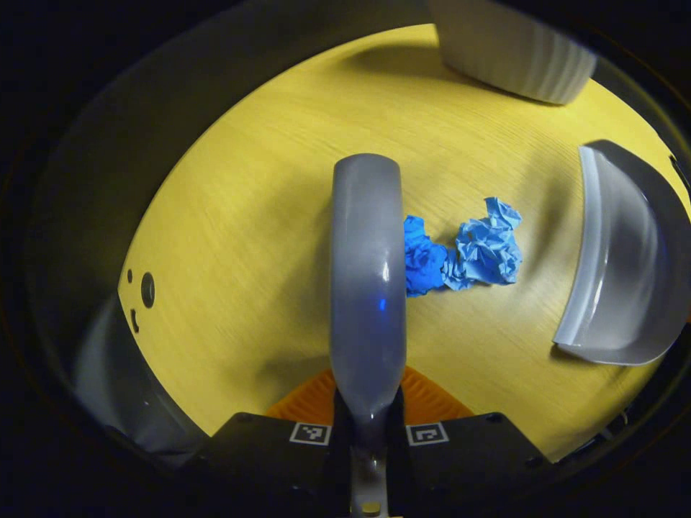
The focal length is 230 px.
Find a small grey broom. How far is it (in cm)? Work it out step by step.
Pixel: (368, 273)
Edges: (330, 335), (406, 335)
Apparent size = 406 - 330 = 76 px
Real size ≈ 3.5 cm
Distance from the camera = focal length × real size / apparent size = 230 × 3.5 / 76 = 10.6 cm
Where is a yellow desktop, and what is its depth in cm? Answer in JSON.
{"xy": [255, 216], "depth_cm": 17.9}
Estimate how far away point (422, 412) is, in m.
0.081
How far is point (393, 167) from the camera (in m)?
0.117
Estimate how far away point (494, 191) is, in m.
0.144
